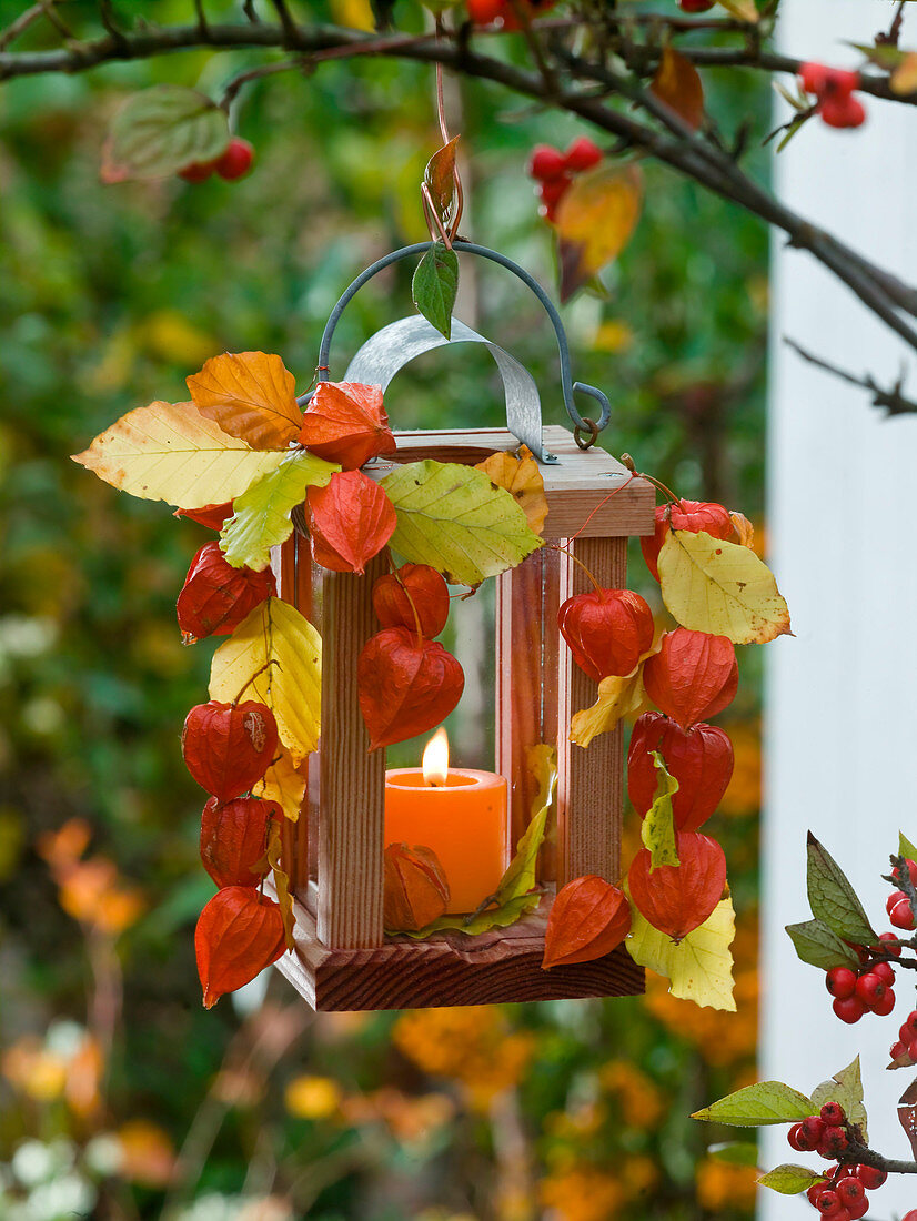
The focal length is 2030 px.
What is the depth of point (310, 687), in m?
0.806
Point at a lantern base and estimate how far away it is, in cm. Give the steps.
Pixel: (447, 968)
Edge pixels: (279, 968), (641, 968)
Span in pixels = 641 - 279 = 362 px
True span ≈ 14.6 cm
Distance from the camera = focal length · true span / span in pixels = 2030 · 14.6 / 362 = 81.9 cm
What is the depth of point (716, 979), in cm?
80.2
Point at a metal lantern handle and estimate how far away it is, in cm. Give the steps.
Pixel: (429, 339)
Edge pixels: (336, 304), (610, 410)
Span in pixels = √((610 - 336)² + (410 - 304)²) = 294 px
True span ≈ 12.2 cm
Distance from the camera = focal length · true span / span in pixels = 2030 · 12.2 / 294 = 84.2 cm
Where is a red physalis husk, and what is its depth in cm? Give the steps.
Pixel: (235, 940)
Edge pixels: (205, 1008), (258, 891)
Span in pixels = √((258 - 205)² + (1008 - 891)²) = 128 px
True span ≈ 4.9 cm
Distance from the camera = focal length · true span / span in pixels = 2030 · 4.9 / 128 = 77.7 cm
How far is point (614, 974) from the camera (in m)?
0.845
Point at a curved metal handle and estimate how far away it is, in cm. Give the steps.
Pixel: (525, 280)
Edge pixels: (356, 278), (611, 404)
Span in pixels = √((611 - 356)² + (404 - 278)²) = 284 px
True span ≈ 11.7 cm
Distance from the camera = focal length · true span / span in pixels = 2030 · 11.7 / 284 = 83.6 cm
